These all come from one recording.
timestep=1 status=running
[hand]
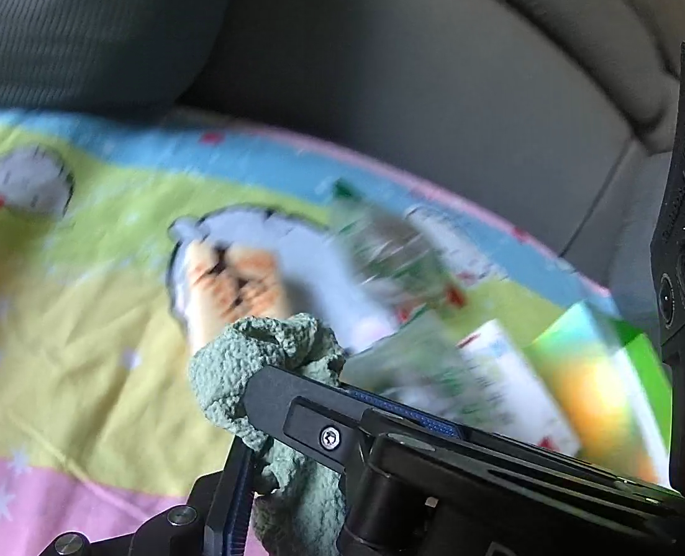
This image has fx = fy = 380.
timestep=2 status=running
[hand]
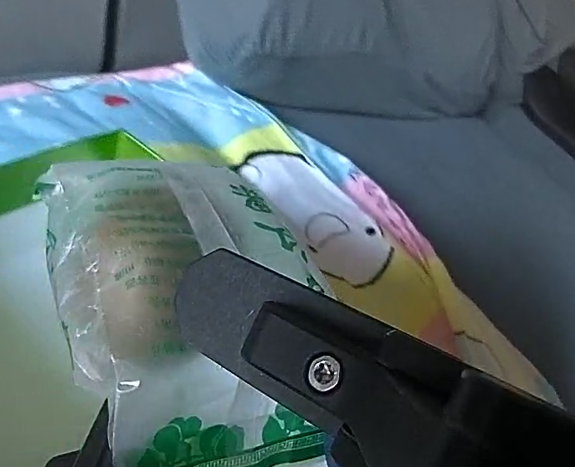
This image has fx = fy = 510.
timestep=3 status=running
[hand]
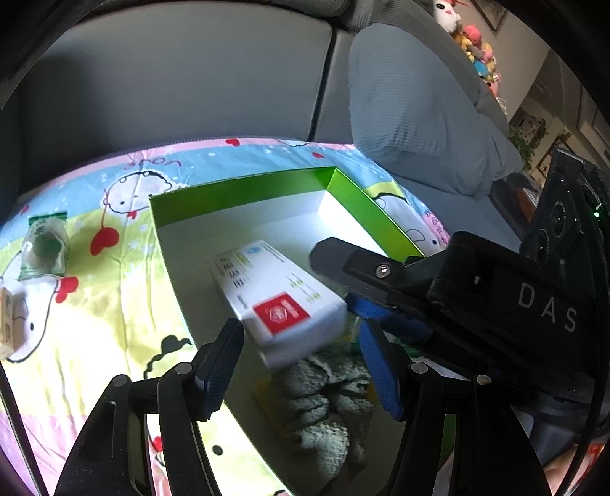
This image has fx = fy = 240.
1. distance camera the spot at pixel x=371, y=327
10.4 centimeters
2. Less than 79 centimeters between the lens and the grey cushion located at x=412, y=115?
Yes
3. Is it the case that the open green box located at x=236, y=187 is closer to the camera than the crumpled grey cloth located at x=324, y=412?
No
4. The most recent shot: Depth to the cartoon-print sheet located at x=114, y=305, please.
16.0 centimeters
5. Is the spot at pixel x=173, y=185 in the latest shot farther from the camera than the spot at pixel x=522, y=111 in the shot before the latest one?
No
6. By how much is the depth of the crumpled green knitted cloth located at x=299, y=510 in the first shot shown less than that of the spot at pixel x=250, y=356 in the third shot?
7.9 centimeters
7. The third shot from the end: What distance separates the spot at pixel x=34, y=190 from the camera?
20.1 centimeters
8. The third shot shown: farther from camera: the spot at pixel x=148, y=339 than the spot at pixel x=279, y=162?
No
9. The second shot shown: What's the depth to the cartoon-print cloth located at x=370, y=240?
42.8 centimeters
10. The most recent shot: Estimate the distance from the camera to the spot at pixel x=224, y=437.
12.9 centimeters
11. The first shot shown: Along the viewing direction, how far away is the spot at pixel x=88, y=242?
20.3 centimeters
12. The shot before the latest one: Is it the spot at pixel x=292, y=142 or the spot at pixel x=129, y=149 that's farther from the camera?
The spot at pixel x=292, y=142
